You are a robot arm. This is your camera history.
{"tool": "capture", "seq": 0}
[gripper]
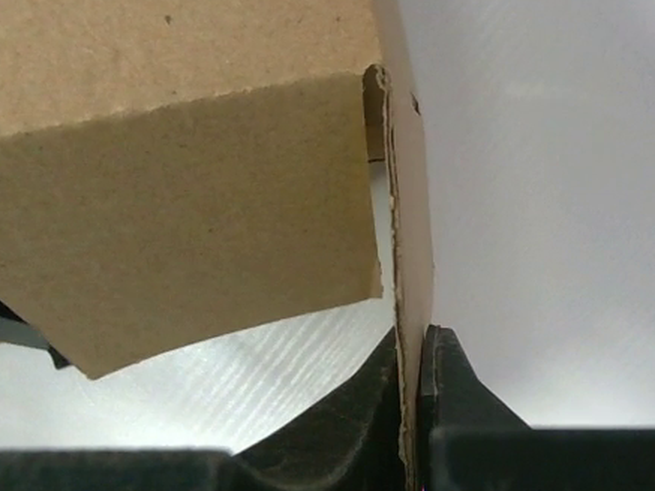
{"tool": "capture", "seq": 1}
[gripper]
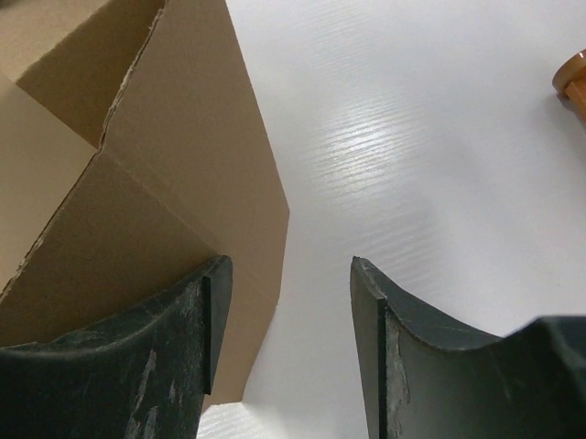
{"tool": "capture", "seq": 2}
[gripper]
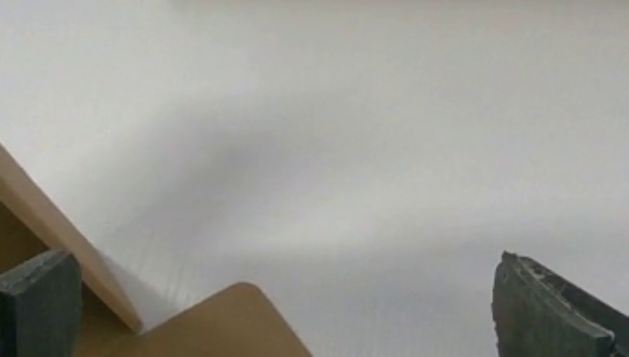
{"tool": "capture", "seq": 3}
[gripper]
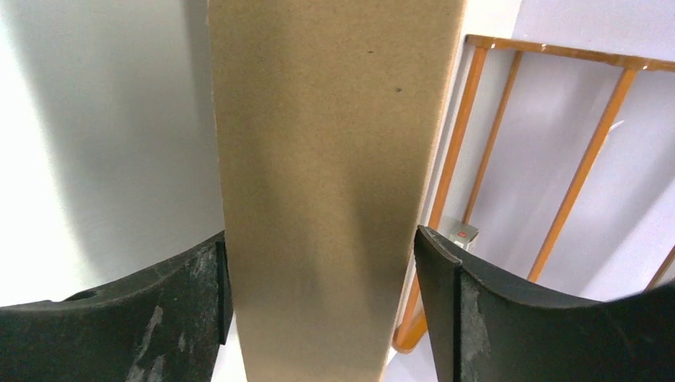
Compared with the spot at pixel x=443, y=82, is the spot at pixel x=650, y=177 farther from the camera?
Yes.
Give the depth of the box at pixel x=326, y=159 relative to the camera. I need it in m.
0.096 m.
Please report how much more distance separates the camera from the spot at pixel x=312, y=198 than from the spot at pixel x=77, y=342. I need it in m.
0.048 m.
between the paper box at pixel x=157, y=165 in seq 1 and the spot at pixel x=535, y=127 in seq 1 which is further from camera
The spot at pixel x=535, y=127 in seq 1.
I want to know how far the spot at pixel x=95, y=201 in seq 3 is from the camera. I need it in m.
0.143 m.
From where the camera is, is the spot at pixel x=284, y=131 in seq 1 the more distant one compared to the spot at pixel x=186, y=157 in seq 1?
Yes.
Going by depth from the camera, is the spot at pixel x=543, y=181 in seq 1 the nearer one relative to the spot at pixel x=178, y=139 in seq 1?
No.
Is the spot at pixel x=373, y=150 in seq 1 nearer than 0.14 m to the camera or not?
No.
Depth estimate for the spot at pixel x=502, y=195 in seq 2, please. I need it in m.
0.349 m.
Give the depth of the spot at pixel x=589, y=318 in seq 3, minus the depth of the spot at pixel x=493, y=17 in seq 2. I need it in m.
-0.365 m.
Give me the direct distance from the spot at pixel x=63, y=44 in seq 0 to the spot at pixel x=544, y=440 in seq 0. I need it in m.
0.088 m.
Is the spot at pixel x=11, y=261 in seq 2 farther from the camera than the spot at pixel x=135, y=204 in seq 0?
Yes.
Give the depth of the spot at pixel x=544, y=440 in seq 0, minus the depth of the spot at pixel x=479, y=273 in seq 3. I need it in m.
-0.055 m.
